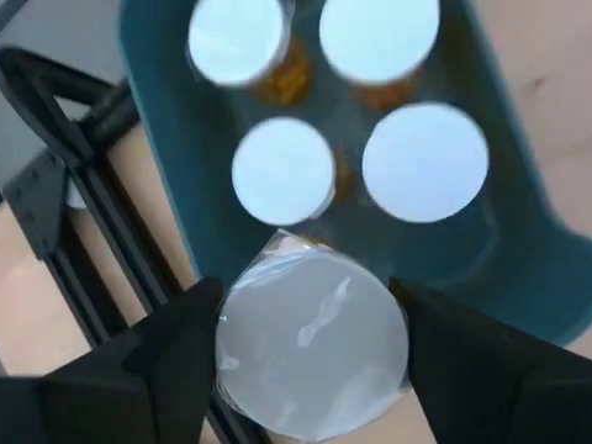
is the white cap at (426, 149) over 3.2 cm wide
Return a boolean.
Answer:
true
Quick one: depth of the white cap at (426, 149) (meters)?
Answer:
0.147 m
